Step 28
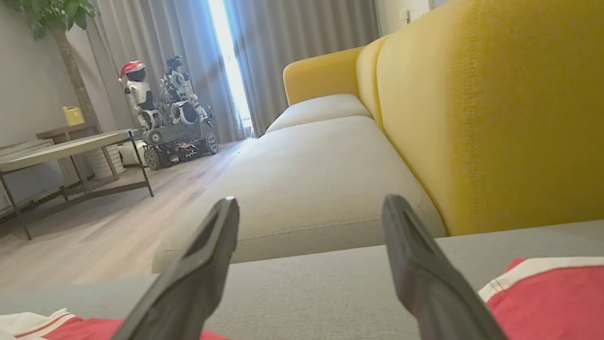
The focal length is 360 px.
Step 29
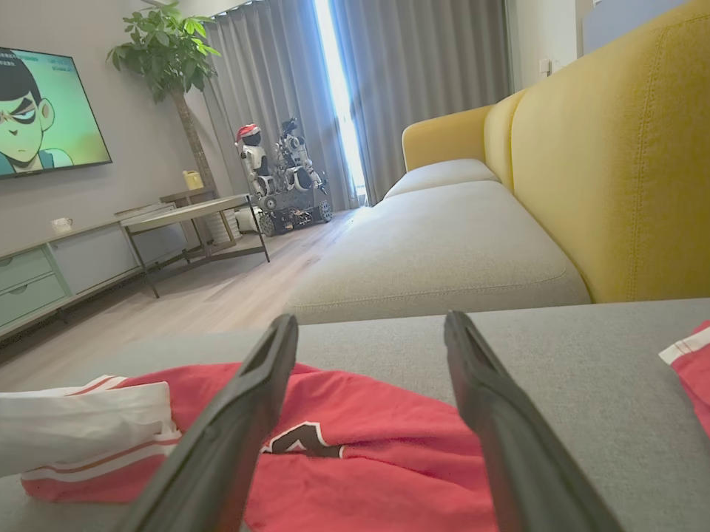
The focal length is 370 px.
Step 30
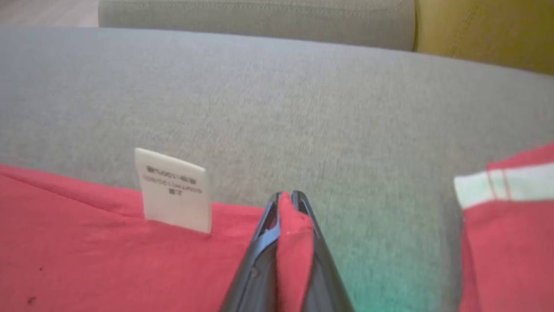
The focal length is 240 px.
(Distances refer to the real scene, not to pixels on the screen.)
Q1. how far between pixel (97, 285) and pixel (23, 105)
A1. 0.18 meters

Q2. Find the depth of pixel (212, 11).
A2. 0.39 meters

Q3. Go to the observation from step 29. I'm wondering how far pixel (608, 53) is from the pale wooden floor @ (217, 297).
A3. 1.91 meters

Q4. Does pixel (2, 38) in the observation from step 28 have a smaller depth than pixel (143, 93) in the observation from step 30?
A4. no

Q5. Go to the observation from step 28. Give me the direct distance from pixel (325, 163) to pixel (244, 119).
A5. 3.08 meters

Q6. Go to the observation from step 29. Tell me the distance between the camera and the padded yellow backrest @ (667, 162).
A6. 0.43 meters

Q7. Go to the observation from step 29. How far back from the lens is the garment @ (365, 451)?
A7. 0.22 meters

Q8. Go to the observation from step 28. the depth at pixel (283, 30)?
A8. 3.61 meters

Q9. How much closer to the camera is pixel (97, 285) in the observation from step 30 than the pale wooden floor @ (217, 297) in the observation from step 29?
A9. 1.92 meters

